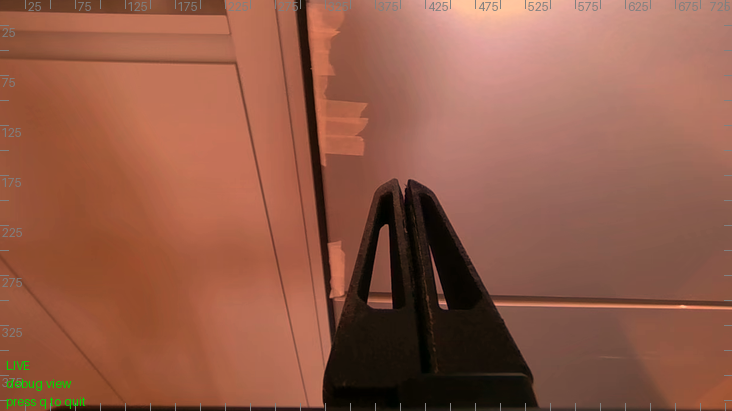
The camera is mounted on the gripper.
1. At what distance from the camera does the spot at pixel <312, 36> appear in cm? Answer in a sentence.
In this image, the depth of the spot at pixel <312, 36> is roughly 42 cm.
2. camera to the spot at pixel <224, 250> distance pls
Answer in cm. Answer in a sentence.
The spot at pixel <224, 250> has a depth from the camera of 46 cm.
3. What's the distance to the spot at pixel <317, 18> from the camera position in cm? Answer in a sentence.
The camera sees the spot at pixel <317, 18> at a depth of 41 cm.
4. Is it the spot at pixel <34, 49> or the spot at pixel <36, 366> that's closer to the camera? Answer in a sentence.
Checking the spot at pixel <34, 49> against the spot at pixel <36, 366>, the one with less depth is the spot at pixel <34, 49>.
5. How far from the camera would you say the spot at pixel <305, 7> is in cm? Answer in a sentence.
From the lens, the spot at pixel <305, 7> is about 41 cm away.
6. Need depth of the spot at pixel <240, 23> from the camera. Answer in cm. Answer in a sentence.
In this image, the depth of the spot at pixel <240, 23> is roughly 40 cm.
